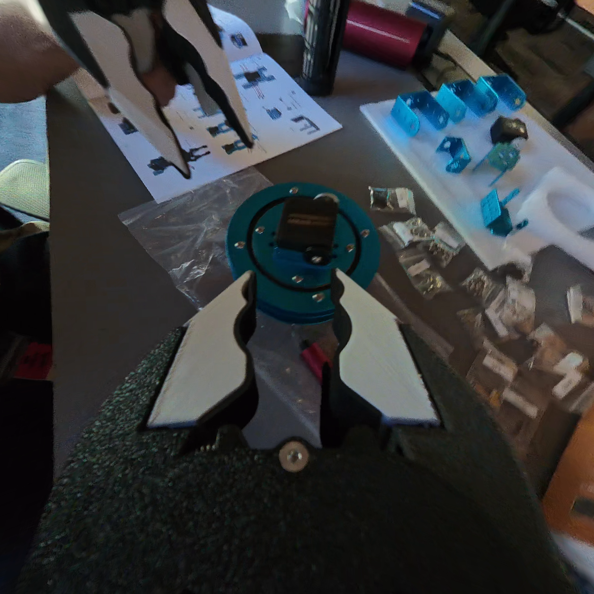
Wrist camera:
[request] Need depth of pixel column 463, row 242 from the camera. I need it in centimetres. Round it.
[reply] It's roughly 31 cm from the lens.
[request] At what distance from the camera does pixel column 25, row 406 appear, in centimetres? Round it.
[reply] It's 31 cm away.
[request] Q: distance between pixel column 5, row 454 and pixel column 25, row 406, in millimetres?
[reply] I'd say 55 mm.
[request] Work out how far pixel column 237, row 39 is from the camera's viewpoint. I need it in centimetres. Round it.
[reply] I'd say 41 cm.
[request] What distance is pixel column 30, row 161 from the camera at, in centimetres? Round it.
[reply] Roughly 78 cm from the viewpoint.
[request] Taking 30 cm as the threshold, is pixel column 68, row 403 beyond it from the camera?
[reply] No
